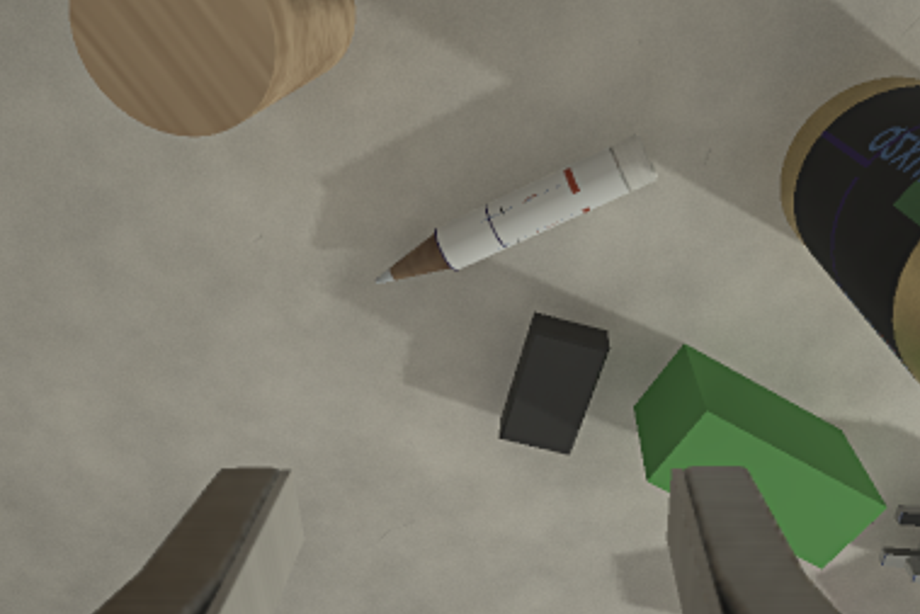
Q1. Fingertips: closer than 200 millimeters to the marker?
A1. Yes.

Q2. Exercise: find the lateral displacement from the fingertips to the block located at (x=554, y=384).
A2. 13 millimeters right.

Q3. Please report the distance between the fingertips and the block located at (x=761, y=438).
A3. ~146 millimeters.

